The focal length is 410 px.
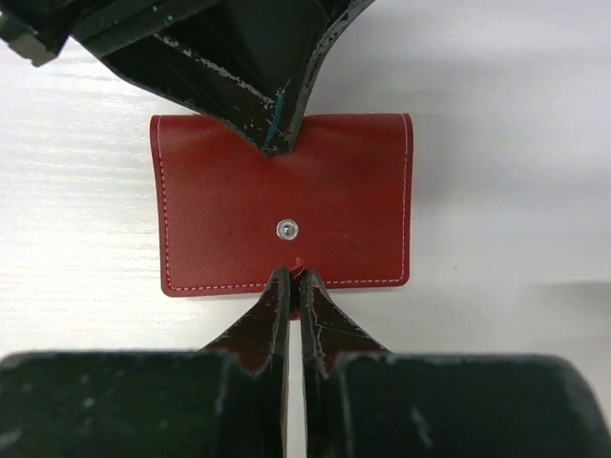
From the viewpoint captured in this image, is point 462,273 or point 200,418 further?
point 462,273

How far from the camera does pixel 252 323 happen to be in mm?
93

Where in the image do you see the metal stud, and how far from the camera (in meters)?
(286,229), 0.169 meters

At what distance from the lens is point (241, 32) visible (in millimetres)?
111

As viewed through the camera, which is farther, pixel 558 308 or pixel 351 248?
pixel 558 308

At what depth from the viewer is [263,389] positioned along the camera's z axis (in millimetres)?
45

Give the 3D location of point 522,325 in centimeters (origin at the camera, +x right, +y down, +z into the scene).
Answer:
(10.9, 4.9, 20.7)

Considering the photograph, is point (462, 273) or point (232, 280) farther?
point (462, 273)

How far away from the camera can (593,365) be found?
0.701 feet

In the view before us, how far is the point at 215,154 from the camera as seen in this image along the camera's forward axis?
162 mm

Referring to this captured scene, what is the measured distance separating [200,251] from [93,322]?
0.211ft

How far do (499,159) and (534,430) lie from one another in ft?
0.627

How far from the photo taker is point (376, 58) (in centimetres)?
18.8

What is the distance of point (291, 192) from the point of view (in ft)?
0.547

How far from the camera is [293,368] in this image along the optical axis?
0.089 m

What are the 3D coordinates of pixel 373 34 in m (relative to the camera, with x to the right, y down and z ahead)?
(0.031, -0.088, 0.187)

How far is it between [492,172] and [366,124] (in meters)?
0.075

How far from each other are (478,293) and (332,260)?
0.082 meters
